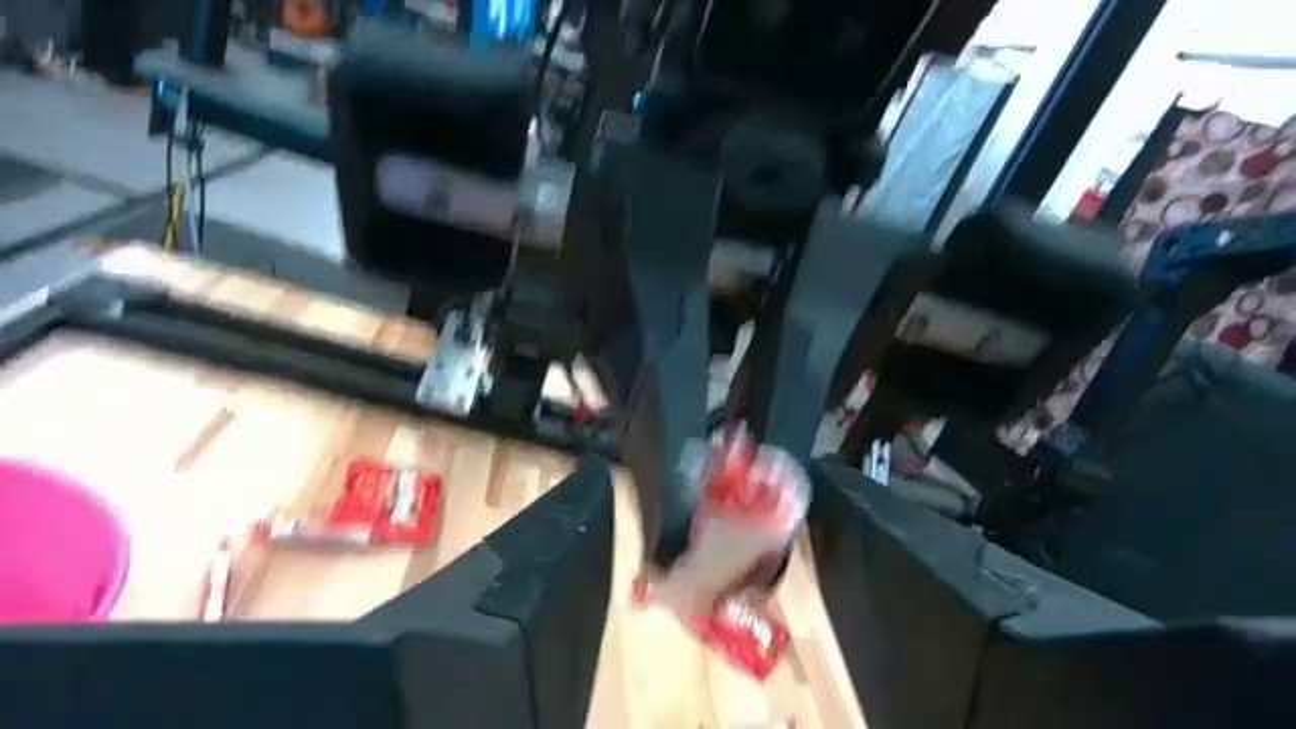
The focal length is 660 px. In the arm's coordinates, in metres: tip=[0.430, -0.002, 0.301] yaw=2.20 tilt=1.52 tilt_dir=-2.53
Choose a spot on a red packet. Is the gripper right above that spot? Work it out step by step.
Red packet: pixel (389, 503)
Spot straight below the gripper: (714, 484)
Gap right in the picture ~ -0.118 m
Gap up in the picture ~ 0.324 m (as if seen from straight overhead; perspective puts the point's pixel below the landing spot)
Picture right, in the arm's axes = (cos(yaw), sin(yaw)) = (cos(2.20), sin(2.20)) = (-0.589, 0.808)
Picture up, in the arm's axes = (-sin(yaw), cos(yaw)) = (-0.808, -0.589)
Move = gap right * picture right + gap up * picture up = -0.118 * (-0.589, 0.808) + 0.324 * (-0.808, -0.589) = (-0.192, -0.286) m
Goal = tip + move = (0.430, -0.002) + (-0.192, -0.286) = (0.238, -0.288) m
Distance to move = sqrt((-0.192)**2 + (-0.286)**2) = 0.344 m
Lined up (within 0.02 m)? 0.344 >= 0.02, so no
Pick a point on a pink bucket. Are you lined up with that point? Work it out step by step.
Pink bucket: pixel (65, 543)
Spot straight below the gripper: (714, 484)
Gap right in the picture ~ -0.208 m
Gap up in the picture ~ 0.139 m (as if seen from straight overhead; perspective puts the point's pixel below the landing spot)
Picture right, in the arm's axes = (cos(yaw), sin(yaw)) = (cos(2.20), sin(2.20)) = (-0.589, 0.808)
Picture up, in the arm's axes = (-sin(yaw), cos(yaw)) = (-0.808, -0.589)
Move = gap right * picture right + gap up * picture up = -0.208 * (-0.589, 0.808) + 0.139 * (-0.808, -0.589) = (0.010, -0.250) m
Goal = tip + move = (0.430, -0.002) + (0.010, -0.250) = (0.440, -0.252) m
Distance to move = sqrt(0.010**2 + (-0.250)**2) = 0.250 m
Lined up (within 0.02 m)? 0.250 >= 0.02, so no
